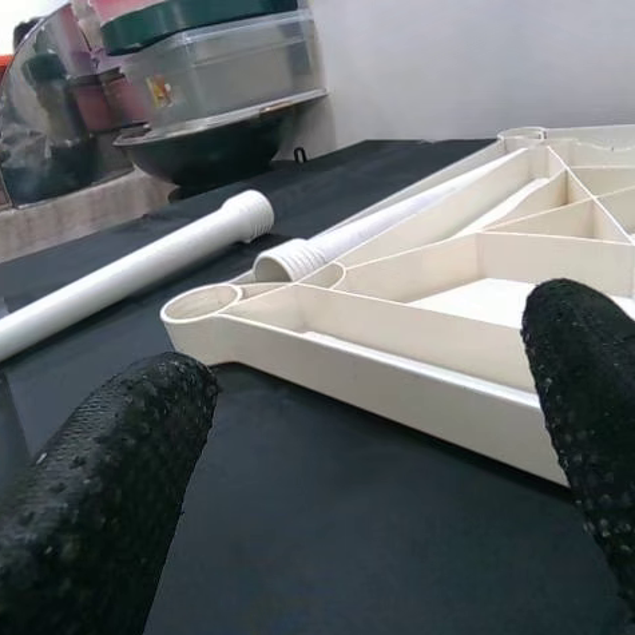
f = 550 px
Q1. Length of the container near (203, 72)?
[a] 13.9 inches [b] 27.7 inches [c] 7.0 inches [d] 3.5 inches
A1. [a] 13.9 inches

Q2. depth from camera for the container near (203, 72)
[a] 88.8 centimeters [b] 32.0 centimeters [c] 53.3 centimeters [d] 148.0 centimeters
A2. [a] 88.8 centimeters

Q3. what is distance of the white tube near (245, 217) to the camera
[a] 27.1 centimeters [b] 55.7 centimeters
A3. [b] 55.7 centimeters

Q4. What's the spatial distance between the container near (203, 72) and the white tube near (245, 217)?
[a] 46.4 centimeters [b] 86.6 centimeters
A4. [a] 46.4 centimeters

